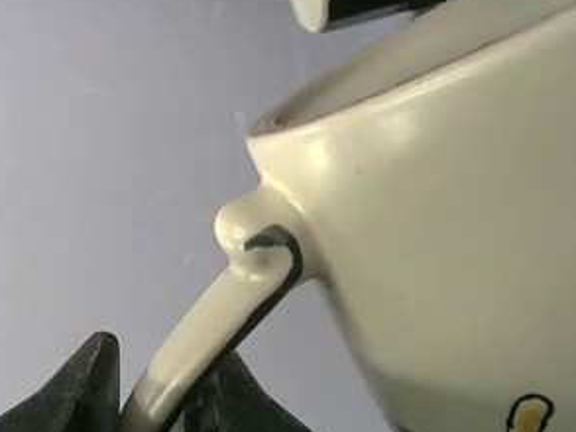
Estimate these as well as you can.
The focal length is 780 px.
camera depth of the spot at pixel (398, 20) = 62.5 centimetres.
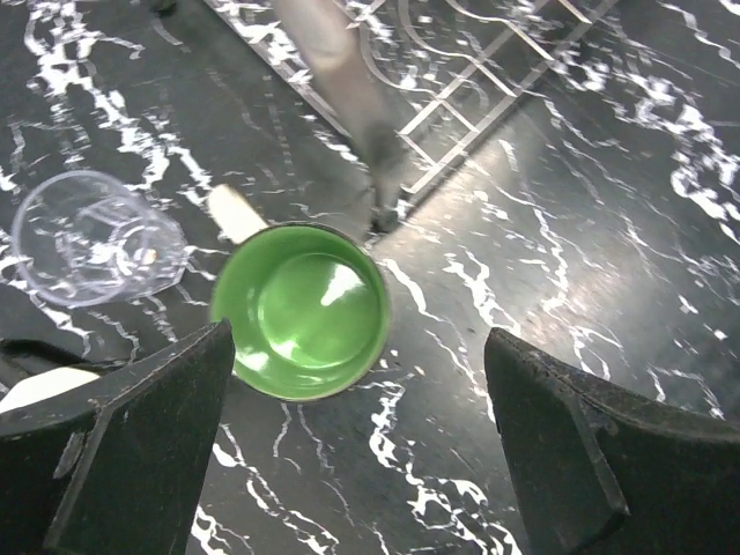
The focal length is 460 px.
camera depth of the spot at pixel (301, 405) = 35.5 centimetres.
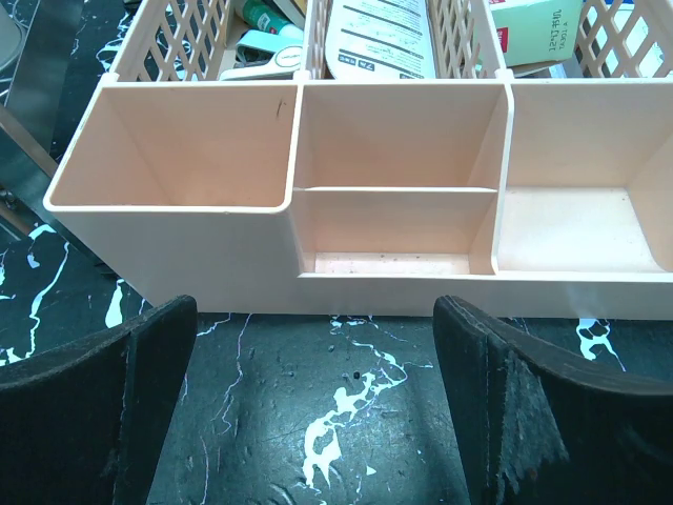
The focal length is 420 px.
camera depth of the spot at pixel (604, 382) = 6.7 centimetres.
